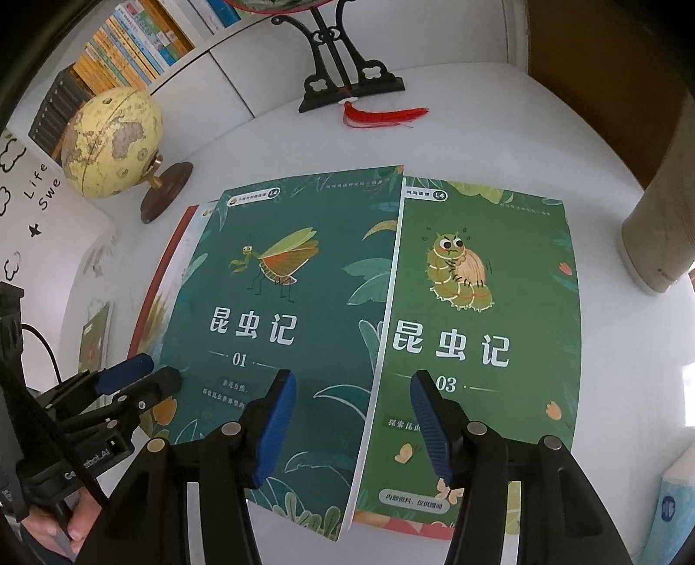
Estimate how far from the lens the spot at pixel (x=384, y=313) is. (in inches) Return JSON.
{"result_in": 5.2}
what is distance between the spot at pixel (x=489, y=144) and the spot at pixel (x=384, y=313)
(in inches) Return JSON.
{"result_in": 8.3}
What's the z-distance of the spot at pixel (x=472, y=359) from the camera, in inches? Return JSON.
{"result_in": 5.2}
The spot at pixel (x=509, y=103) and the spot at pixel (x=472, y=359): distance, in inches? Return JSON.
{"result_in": 12.6}
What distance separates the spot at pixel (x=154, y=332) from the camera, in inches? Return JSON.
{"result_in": 7.5}
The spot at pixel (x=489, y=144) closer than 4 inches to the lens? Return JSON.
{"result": false}
